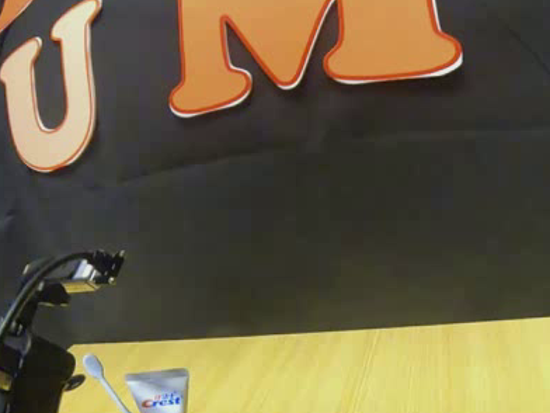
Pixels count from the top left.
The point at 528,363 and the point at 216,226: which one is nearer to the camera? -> The point at 528,363
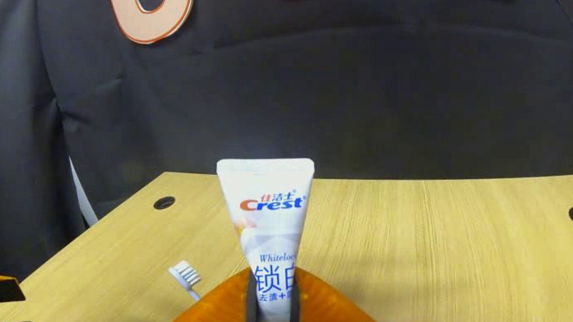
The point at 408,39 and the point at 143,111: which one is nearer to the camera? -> The point at 408,39
